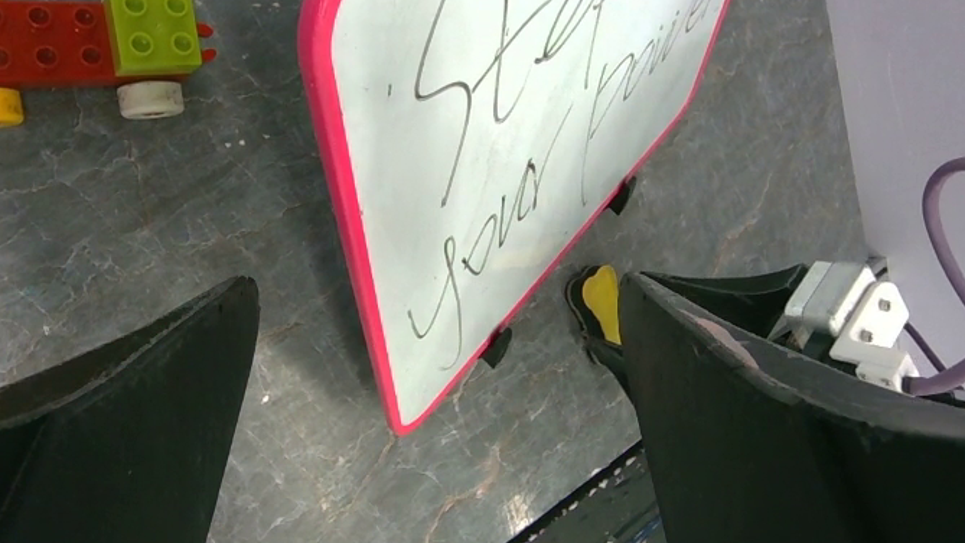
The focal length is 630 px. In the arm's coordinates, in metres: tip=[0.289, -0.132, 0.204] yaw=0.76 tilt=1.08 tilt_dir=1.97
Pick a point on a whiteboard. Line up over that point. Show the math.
Whiteboard: at (515, 0)
Where the gripper would land: (222, 277)
Error right in the image ≈ 0.042 m
Error up in the image ≈ 0.087 m
Image right, in the arm's axes = (cos(yaw), sin(yaw)) = (cos(0.76), sin(0.76)) = (0.725, 0.689)
Image up, in the arm's axes = (-sin(yaw), cos(yaw)) = (-0.689, 0.725)
Move = error right * image right + error up * image up = 0.042 * (0.725, 0.689) + 0.087 * (-0.689, 0.725) = (-0.029, 0.092) m
Goal = tip + move = (0.289, -0.132) + (-0.029, 0.092) = (0.260, -0.040) m
Length of the move = sqrt((-0.029)^2 + 0.092^2) = 0.096 m
Lined up to begin with (within 0.02 m)? 0.096 >= 0.02, so no
